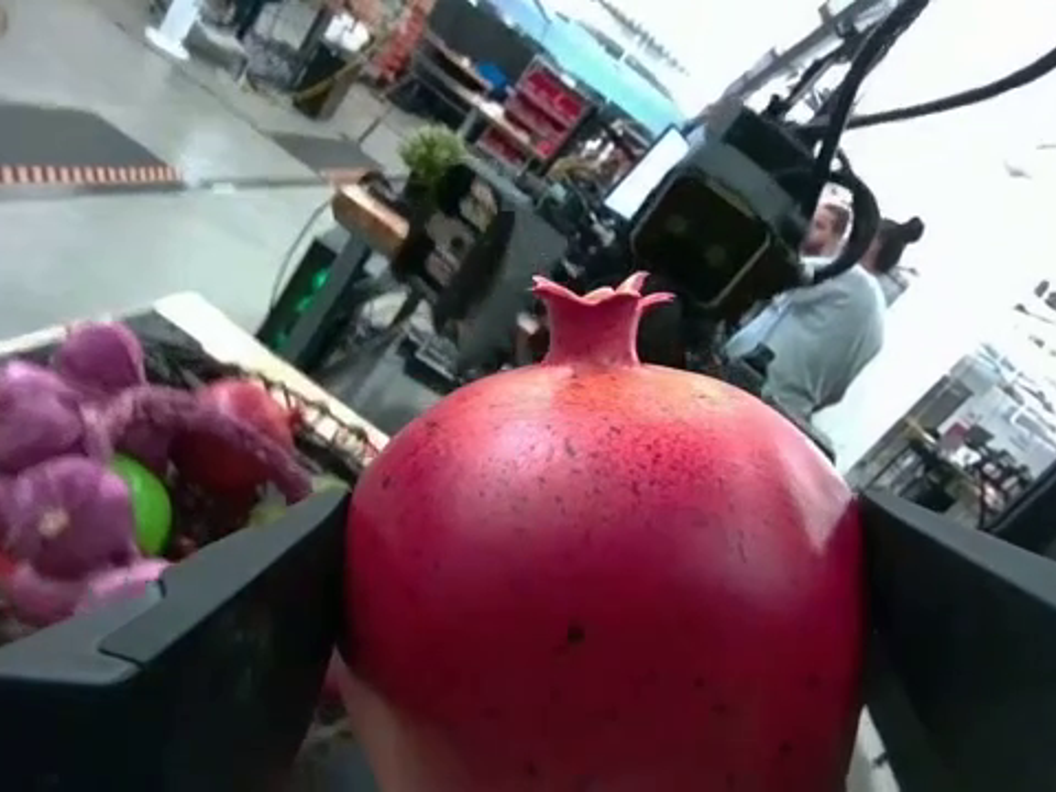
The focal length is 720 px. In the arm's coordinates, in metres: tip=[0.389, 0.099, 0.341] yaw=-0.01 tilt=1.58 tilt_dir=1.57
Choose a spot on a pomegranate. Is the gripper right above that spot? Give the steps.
Pomegranate: pixel (603, 559)
Where the gripper would land: (620, 526)
Offset right in the picture: about -0.009 m
Offset up in the picture: about -0.026 m
Picture right, in the arm's axes = (cos(yaw), sin(yaw)) = (cos(-0.01), sin(-0.01)) = (1.000, -0.010)
Picture up, in the arm's axes = (-sin(yaw), cos(yaw)) = (0.010, 1.000)
Move = offset right * picture right + offset up * picture up = -0.009 * (1.000, -0.010) + (-0.026) * (0.010, 1.000) = (-0.009, -0.026) m
Goal = tip + move = (0.389, 0.099) + (-0.009, -0.026) = (0.380, 0.073) m
Length of the move = sqrt((-0.009)^2 + (-0.026)^2) = 0.028 m
Lined up (within 0.02 m)? 0.028 >= 0.02, so no
